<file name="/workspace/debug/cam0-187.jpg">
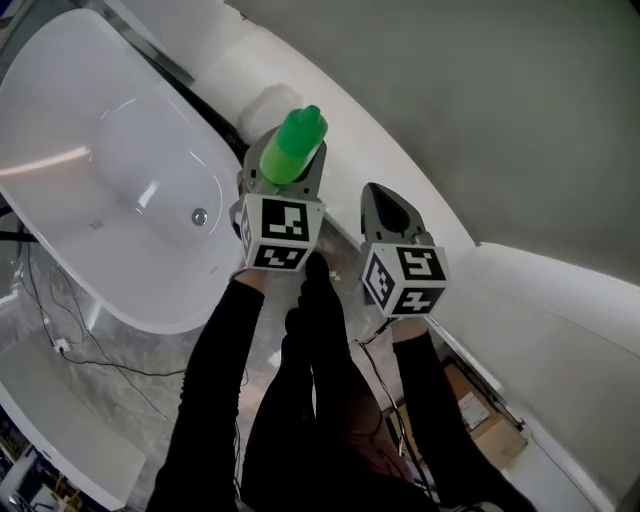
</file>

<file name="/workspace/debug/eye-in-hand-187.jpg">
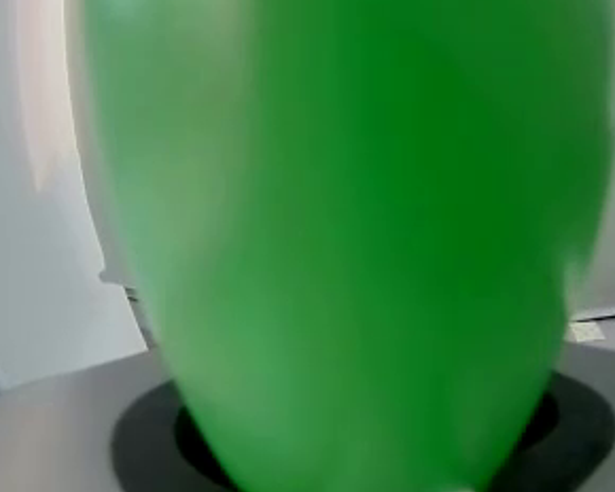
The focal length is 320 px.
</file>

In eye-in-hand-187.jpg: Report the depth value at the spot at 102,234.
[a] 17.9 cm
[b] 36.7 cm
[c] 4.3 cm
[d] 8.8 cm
[b] 36.7 cm
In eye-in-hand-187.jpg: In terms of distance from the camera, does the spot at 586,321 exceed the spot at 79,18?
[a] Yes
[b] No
[a] Yes
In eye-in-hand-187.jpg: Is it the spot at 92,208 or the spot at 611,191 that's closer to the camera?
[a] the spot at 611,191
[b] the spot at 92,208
[a] the spot at 611,191
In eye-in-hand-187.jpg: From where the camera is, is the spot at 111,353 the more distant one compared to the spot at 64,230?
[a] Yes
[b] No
[a] Yes
